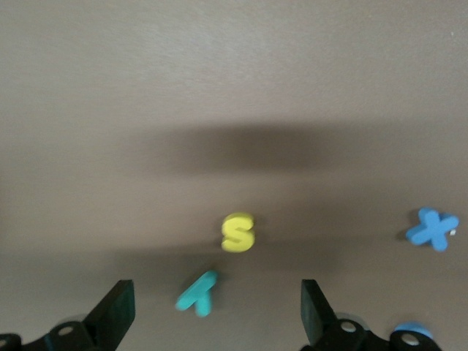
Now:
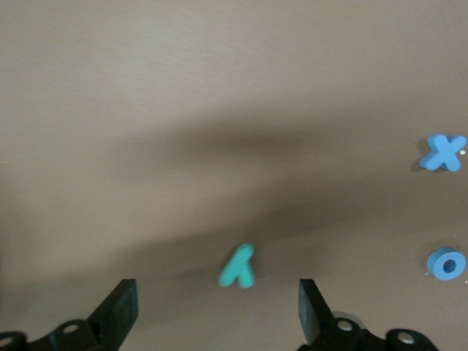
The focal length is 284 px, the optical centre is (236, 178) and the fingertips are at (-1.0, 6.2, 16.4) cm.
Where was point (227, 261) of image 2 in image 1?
[189, 285]
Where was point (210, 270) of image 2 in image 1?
[170, 290]
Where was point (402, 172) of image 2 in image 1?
[386, 238]
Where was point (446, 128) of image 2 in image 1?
[441, 204]
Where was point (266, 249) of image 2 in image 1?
[229, 282]
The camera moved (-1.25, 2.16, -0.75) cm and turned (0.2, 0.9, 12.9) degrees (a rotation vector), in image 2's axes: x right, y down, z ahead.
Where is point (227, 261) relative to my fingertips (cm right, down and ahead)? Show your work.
In image 1: (189, 285)
Lens distortion: small
Corrected for the turn = (189, 285) rotated by (-0.2, -0.9, -12.9) degrees = (210, 295)
Shift in y = 295 − 261 = 34 px
Pixels from centre = 295 − 178 = 117 px
Depth = (focal length × move down − pixels from centre × move ahead) / shift = (284 × 2.16 − 117 × (-0.75)) / 34 = (613.44 − (-87.75)) / 34 = 701.19 / 34 = 20.6 cm
Right of the camera = (x − centre x) × depth / focal length = (227 − 236) × 20.6 / 284 = -0.7 cm
Down from the camera = (y − centre y) × depth / focal length = (261 − 178) × 20.6 / 284 = 6.0 cm
From the fingertips = (right, down, depth) − fingertips = (-0.7, 6.0, 20.6) − (-1.0, 6.2, 16.4) = (0.3, -0.2, 4.2) cm
Between the fingers? no
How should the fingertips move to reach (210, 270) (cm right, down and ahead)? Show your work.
In image 1: (170, 290)
Lens distortion: small
Corrected for the turn = (170, 290) rotated by (-0.2, -0.9, -12.9) degrees = (192, 304)
Shift in y = 304 − 270 = 34 px
Pixels from centre = 304 − 178 = 126 px
Depth = (focal length × move down − pixels from centre × move ahead) / shift = (284 × 2.16 − 126 × (-0.75)) / 34 = (613.44 − (-94.5)) / 34 = 707.94 / 34 = 20.8 cm
Right of the camera = (x − centre x) × depth / focal length = (210 − 236) × 20.8 / 284 = -1.9 cm
Down from the camera = (y − centre y) × depth / focal length = (270 − 178) × 20.8 / 284 = 6.7 cm
From the fingertips = (right, down, depth) − fingertips = (-1.9, 6.7, 20.8) − (-1.0, 6.2, 16.4) = (-0.9, 0.5, 4.4) cm
Between the fingers? no
